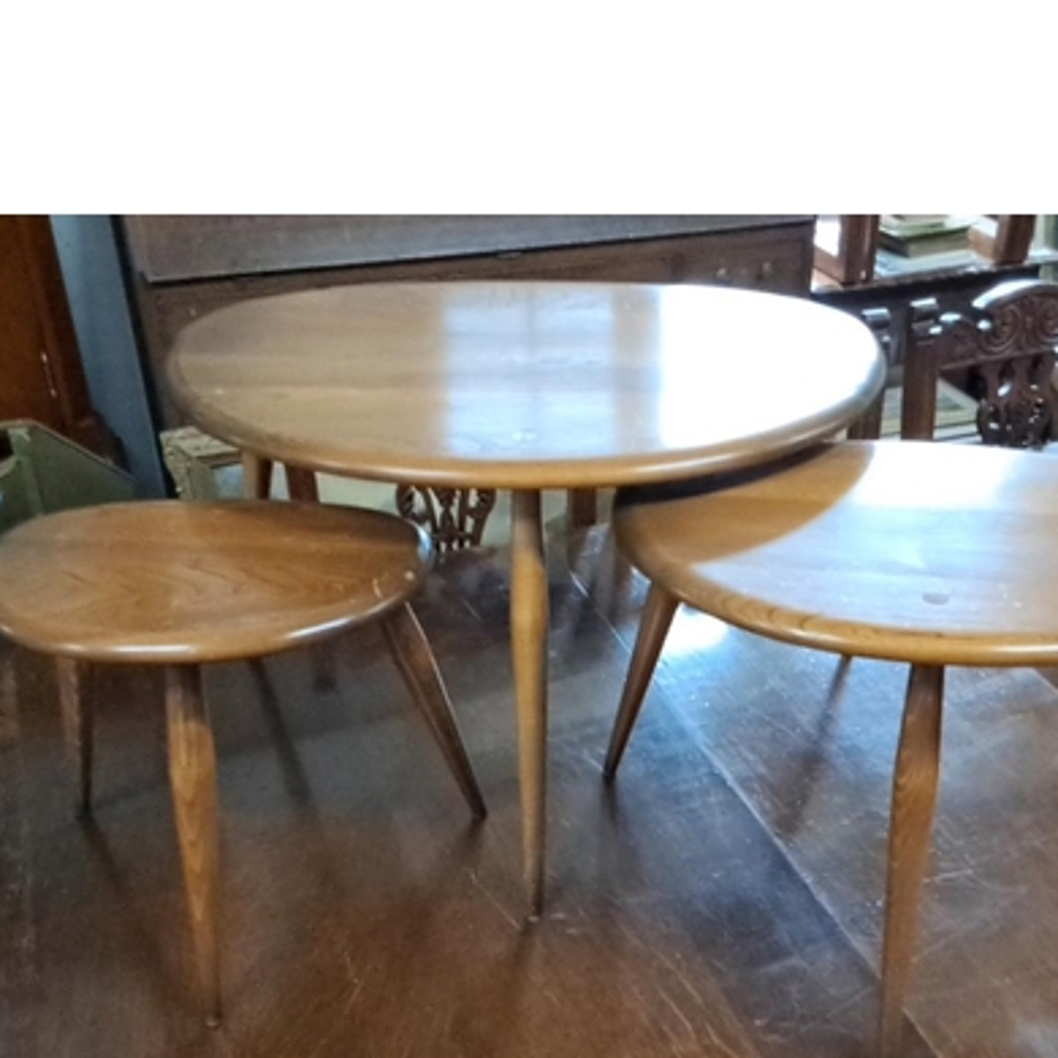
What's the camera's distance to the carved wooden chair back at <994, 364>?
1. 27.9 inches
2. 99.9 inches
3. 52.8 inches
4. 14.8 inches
2.
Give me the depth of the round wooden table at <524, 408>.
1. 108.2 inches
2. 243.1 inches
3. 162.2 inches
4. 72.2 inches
4.
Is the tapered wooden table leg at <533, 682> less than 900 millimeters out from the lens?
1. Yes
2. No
2.
